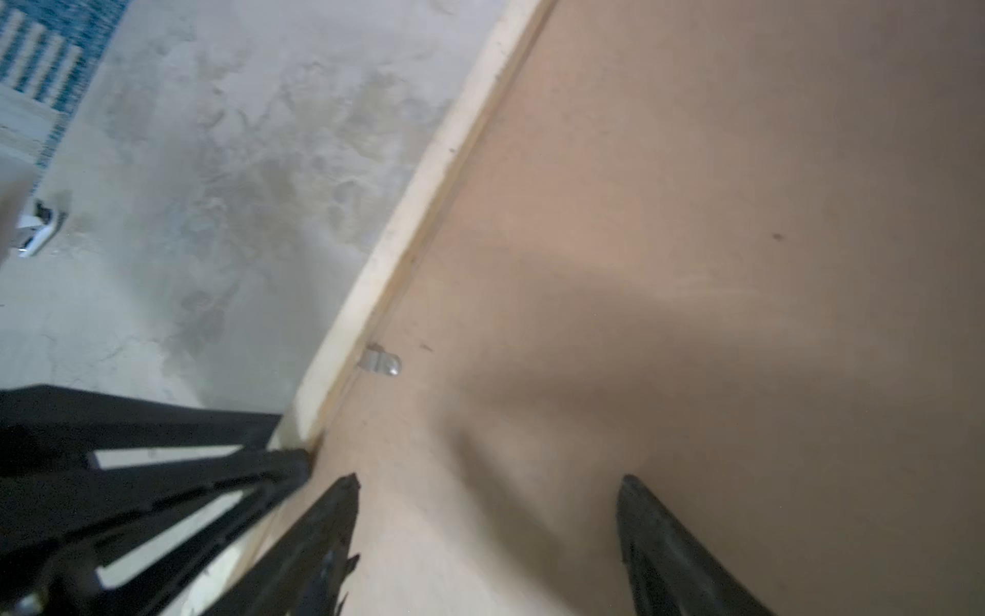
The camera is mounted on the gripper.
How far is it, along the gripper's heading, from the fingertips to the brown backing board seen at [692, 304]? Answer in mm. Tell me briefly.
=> Close to 38 mm.
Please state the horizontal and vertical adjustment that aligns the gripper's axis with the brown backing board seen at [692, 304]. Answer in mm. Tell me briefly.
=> Move 68 mm right and 37 mm up.
